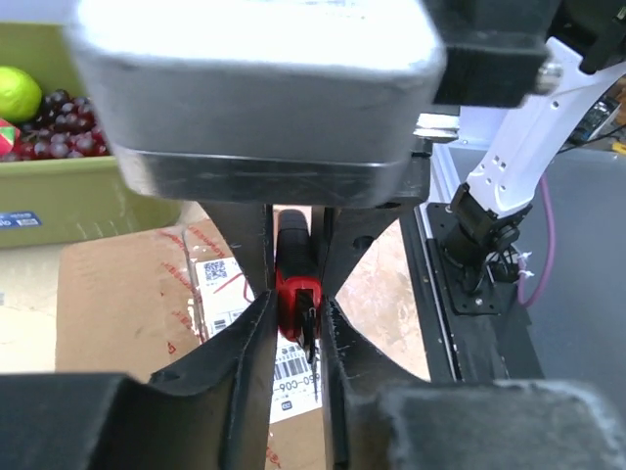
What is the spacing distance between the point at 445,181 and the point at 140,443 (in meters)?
0.710

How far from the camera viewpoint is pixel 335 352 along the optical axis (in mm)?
88

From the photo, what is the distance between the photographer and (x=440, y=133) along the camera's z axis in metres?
0.106

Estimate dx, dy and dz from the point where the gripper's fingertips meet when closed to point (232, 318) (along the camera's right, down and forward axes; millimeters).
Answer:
(-56, 35, 131)

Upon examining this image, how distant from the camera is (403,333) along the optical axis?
0.503m

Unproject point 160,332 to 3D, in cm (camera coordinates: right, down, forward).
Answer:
(-11.0, 6.5, 26.3)

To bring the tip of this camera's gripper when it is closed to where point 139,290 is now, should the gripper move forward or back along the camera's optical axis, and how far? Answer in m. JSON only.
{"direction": "forward", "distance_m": 0.130}

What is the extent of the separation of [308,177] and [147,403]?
0.116 feet

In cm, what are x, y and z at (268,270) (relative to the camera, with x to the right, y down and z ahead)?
(-2.1, 1.3, 15.4)

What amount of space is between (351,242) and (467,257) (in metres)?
0.453

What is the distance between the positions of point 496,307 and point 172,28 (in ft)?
1.891

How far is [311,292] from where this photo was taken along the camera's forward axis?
139mm

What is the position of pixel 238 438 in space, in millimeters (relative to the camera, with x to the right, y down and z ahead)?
(-11, 27, 51)

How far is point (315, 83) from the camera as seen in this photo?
4.3 centimetres

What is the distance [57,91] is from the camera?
1.753 ft

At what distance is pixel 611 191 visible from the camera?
2.432ft

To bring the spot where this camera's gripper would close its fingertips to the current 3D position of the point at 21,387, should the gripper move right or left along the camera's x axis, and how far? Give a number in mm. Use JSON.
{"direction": "left", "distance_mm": 18}

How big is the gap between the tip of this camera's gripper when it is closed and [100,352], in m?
0.179

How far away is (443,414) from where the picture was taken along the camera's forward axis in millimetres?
31

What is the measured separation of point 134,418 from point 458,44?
5.1 cm

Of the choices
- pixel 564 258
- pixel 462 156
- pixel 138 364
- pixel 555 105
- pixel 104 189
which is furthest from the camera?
pixel 462 156

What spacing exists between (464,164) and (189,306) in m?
0.615

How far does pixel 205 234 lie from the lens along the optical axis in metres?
0.317

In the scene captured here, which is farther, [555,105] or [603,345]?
[603,345]

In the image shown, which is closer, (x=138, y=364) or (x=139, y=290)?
(x=138, y=364)

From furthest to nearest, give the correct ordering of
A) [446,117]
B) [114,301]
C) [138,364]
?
[114,301] → [138,364] → [446,117]

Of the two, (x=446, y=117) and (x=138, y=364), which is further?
(x=138, y=364)
